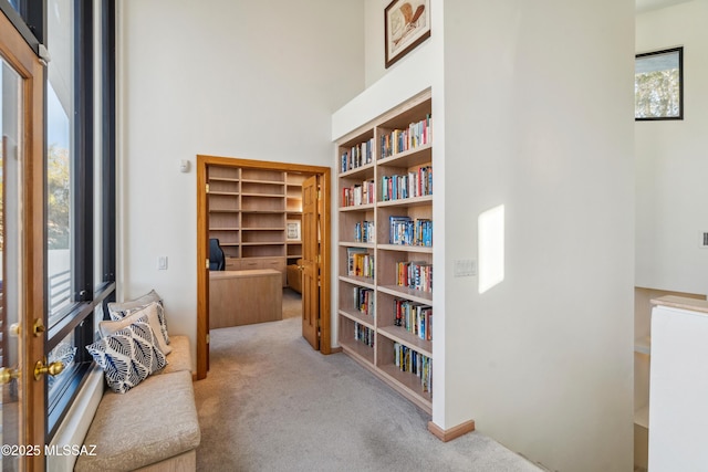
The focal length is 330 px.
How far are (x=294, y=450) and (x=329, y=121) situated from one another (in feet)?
10.5

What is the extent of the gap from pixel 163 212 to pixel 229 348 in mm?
1772

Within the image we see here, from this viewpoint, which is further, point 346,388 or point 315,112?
point 315,112

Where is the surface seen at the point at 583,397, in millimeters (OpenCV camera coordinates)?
(2007, 1412, 2928)

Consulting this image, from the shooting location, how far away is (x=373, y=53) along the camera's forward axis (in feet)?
13.4

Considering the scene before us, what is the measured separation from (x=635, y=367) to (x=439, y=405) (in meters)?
4.31

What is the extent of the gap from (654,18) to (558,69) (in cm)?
300

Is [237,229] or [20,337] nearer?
[20,337]

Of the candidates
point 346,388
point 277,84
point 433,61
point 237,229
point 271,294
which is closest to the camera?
point 433,61

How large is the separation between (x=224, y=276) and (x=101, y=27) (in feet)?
10.3

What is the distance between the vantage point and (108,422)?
1.69m

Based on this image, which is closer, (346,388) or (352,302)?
(346,388)

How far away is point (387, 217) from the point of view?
3197 mm

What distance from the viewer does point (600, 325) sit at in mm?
3029

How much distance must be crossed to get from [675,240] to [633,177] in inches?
64.2

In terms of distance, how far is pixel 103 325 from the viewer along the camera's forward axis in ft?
7.14

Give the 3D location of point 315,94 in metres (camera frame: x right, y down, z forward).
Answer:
(-0.44, -1.62, 3.83)

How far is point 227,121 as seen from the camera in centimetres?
336

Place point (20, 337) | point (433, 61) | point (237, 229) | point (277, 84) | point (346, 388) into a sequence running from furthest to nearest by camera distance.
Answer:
point (237, 229)
point (277, 84)
point (346, 388)
point (433, 61)
point (20, 337)

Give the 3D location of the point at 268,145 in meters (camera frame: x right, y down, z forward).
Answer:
(-0.91, -0.96, 3.54)

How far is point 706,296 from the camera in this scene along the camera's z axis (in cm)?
390

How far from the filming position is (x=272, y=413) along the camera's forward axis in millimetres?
2523

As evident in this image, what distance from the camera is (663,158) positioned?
4230 millimetres
